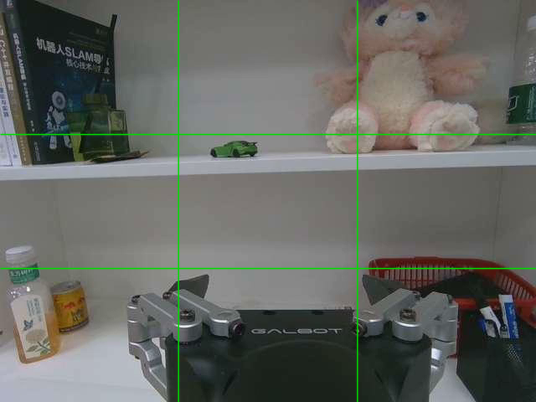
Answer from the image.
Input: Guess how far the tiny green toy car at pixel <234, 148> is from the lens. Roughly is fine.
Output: Roughly 49 cm.
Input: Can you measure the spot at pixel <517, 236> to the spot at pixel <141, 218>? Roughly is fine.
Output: It's about 75 cm.
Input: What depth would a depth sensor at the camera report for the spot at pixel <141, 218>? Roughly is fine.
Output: Its depth is about 75 cm.
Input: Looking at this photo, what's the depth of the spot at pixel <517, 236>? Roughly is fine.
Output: I'd say 58 cm.
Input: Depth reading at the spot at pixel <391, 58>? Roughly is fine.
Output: Its depth is about 51 cm.
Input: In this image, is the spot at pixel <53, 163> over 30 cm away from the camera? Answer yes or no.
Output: Yes
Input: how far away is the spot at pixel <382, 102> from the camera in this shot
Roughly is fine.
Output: Somewhere near 50 cm.
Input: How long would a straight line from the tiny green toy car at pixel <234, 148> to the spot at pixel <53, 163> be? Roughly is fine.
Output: About 33 cm.
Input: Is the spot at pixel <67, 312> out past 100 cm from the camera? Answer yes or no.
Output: No
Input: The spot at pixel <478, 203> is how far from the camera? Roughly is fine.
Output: Roughly 64 cm.
